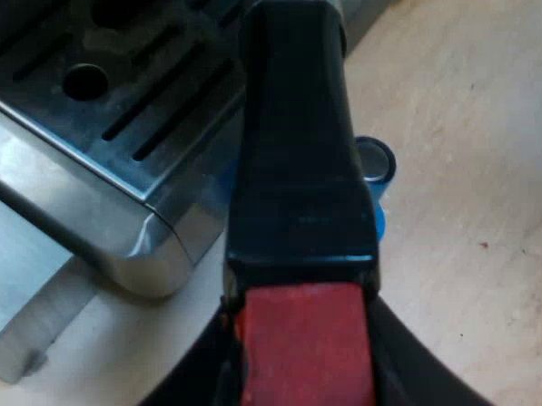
What distance separates point (128, 124) from the camera? Use inches.
9.2

Work out whether point (61, 12) or point (532, 27) is the more distant one.
point (532, 27)

In the actual world, point (532, 27) is how far from the handle at pixel (301, 158)? Use inches.
13.0

